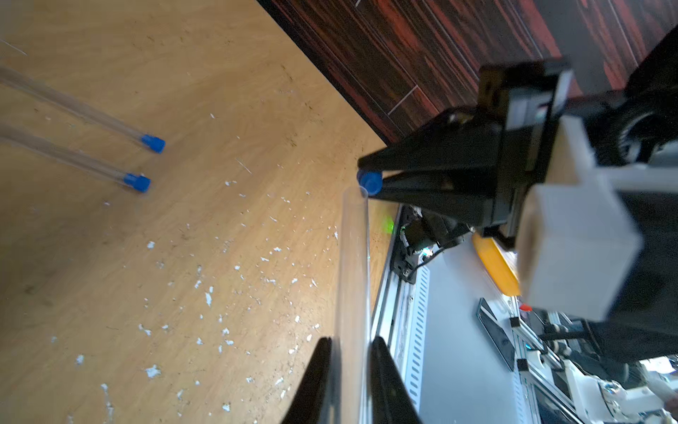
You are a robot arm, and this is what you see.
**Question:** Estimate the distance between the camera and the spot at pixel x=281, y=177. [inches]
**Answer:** 16.1 inches

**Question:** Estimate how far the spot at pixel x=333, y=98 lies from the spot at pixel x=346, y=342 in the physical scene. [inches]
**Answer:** 24.9 inches

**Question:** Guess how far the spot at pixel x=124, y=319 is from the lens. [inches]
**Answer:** 8.8 inches

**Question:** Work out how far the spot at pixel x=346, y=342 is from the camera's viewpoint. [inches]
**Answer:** 3.7 inches

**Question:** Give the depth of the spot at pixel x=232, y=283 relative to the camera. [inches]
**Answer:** 11.6 inches

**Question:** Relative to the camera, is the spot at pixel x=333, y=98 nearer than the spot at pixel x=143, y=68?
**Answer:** No

